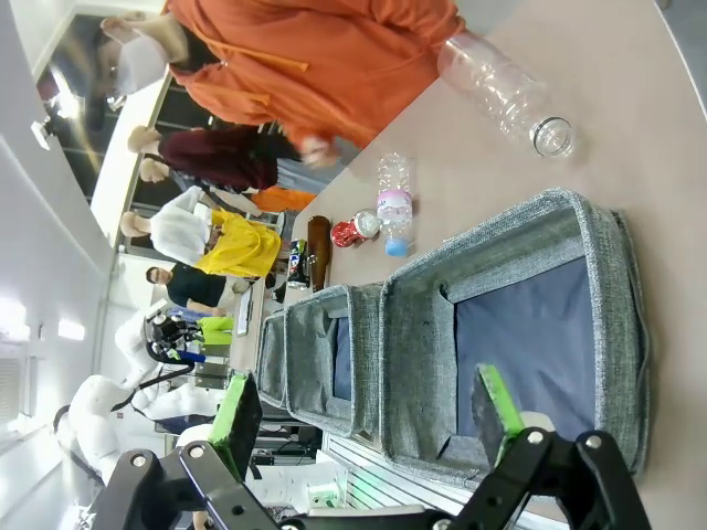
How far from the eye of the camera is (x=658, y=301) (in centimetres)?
24.3

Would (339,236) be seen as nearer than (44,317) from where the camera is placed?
Yes

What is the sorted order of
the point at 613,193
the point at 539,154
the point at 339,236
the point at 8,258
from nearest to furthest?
the point at 613,193, the point at 539,154, the point at 339,236, the point at 8,258

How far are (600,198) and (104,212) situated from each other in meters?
5.933

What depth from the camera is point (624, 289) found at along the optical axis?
23.3 cm

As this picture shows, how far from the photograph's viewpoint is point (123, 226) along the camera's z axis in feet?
7.474

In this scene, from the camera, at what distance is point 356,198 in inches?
33.05

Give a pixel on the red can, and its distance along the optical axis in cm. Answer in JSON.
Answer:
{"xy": [351, 231], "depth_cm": 73.9}

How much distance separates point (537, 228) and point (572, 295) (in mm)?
69

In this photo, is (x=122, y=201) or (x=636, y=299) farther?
(x=122, y=201)

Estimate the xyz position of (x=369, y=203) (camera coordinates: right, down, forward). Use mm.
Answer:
(30, -136, 779)

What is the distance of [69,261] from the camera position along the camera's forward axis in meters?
3.376

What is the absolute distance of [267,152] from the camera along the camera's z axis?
2086mm

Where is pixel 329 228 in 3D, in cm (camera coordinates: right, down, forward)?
(-6.0, -10.9, 96.5)

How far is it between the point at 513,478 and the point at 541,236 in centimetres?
29.5

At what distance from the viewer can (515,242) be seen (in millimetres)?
351

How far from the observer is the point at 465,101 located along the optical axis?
0.519 meters

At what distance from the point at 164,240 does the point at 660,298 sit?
2537mm
